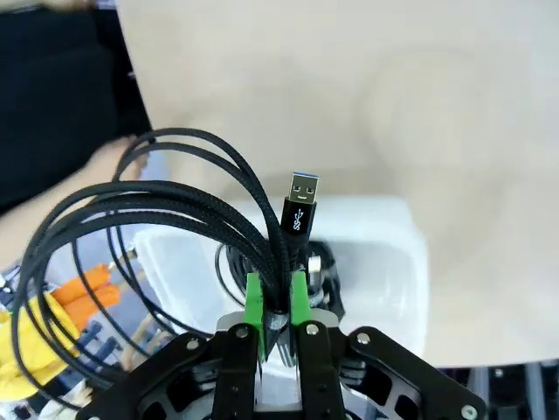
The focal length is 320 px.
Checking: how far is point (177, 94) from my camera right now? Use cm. Maybe 37.9cm.
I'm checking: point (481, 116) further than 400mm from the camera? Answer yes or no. No
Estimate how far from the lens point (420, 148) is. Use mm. About 296mm.
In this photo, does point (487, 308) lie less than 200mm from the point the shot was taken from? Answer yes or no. No
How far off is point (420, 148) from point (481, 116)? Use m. Roughly 0.073m in a straight line.
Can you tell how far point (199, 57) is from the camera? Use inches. Roughly 13.5in from the viewpoint.
